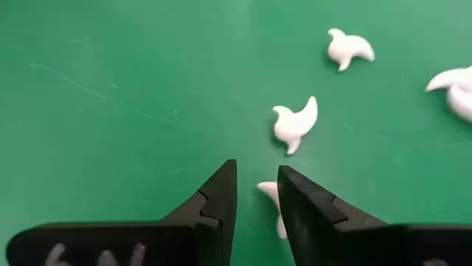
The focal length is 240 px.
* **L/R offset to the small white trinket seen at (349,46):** right: 6.0 centimeters
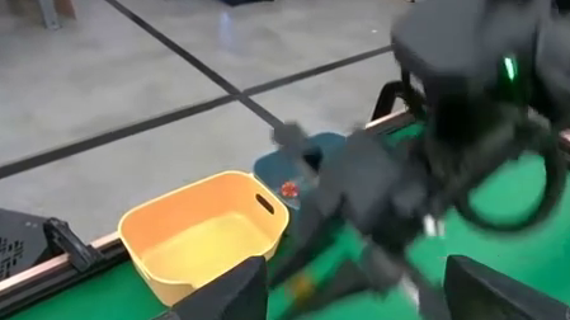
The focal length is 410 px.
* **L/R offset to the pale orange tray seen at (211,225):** left: 13.5 centimeters
